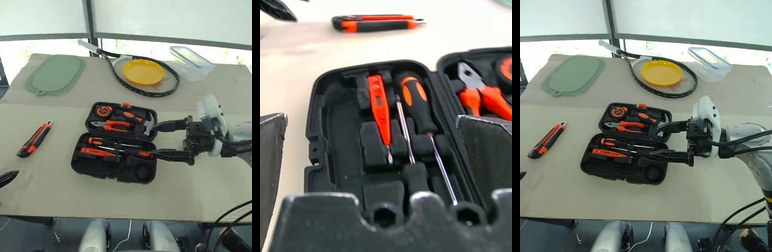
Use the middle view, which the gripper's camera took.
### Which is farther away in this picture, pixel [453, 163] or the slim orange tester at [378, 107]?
The slim orange tester at [378, 107].

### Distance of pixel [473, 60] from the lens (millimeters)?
Approximately 351 mm.

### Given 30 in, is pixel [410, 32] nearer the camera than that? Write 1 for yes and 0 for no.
1

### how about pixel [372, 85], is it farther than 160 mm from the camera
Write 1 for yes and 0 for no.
1

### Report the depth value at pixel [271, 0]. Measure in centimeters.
Approximately 40.3 cm.

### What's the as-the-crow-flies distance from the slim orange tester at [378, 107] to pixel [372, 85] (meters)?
Approximately 0.038 m.

